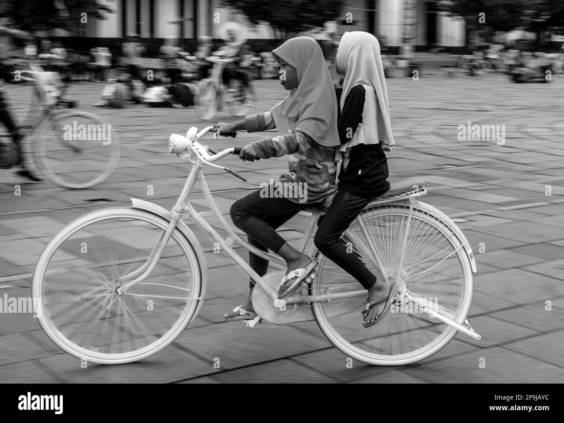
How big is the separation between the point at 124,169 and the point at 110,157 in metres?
0.89

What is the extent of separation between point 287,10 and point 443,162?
2168cm

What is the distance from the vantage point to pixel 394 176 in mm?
8248

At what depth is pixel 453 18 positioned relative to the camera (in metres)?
35.9

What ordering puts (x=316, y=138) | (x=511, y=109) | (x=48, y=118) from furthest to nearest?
(x=511, y=109) > (x=48, y=118) > (x=316, y=138)

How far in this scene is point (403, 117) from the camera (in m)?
14.2

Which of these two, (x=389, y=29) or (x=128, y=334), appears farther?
(x=389, y=29)

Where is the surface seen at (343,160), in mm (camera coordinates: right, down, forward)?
(274, -229, 3456)

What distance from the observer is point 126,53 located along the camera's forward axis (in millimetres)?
19836

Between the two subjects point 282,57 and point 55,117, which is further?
point 55,117

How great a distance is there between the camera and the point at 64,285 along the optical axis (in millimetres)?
3428

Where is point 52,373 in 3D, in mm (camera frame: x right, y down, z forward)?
(-1005, 709, 3383)

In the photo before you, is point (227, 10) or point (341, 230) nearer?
point (341, 230)

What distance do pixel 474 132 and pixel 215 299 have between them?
8.62 m

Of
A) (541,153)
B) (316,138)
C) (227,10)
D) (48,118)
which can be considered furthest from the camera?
(227,10)

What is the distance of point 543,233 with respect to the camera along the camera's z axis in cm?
605

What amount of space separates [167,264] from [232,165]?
5545 mm

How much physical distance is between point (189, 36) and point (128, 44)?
1510 cm

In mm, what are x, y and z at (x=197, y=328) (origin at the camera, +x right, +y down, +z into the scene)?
(-439, 605, 3987)

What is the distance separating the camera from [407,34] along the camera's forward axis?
37082mm

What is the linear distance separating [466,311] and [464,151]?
6.98m

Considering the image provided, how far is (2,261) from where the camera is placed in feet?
16.7

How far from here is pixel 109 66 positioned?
77.2ft
